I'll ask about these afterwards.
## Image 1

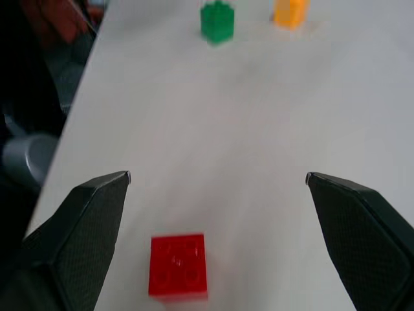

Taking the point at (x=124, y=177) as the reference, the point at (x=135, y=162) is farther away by 13 centimeters.
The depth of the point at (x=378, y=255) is 6 centimeters.
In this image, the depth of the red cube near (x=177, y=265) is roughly 13 centimeters.
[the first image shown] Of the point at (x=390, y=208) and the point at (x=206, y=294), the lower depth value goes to the point at (x=390, y=208).
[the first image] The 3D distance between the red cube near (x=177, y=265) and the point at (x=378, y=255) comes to 10 centimeters.
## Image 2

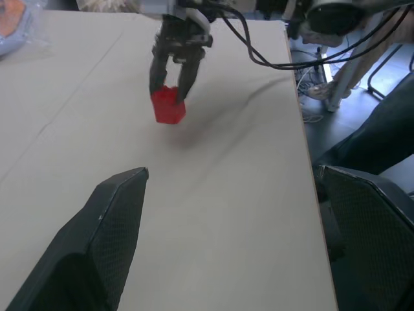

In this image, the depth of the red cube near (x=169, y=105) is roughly 33 centimeters.
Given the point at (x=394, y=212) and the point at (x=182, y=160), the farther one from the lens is the point at (x=182, y=160).
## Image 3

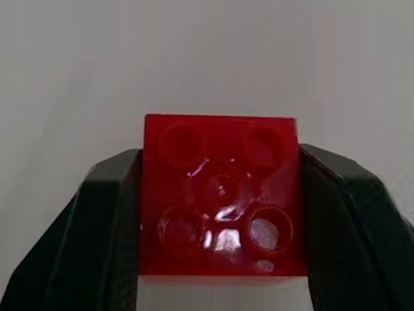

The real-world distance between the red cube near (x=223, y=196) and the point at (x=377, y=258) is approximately 3 centimeters.
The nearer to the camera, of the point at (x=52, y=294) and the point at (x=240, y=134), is the point at (x=52, y=294).
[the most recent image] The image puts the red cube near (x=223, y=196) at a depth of 9 centimeters.
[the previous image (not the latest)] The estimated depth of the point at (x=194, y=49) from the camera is 30 centimeters.
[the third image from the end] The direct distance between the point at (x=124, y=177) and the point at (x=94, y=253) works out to 3 centimeters.
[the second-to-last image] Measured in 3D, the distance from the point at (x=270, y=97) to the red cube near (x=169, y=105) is 17 centimeters.
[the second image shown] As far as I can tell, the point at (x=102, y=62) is 50 centimeters from the camera.
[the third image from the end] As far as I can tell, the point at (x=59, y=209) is 6 centimeters from the camera.
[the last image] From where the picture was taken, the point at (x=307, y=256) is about 9 centimeters away.
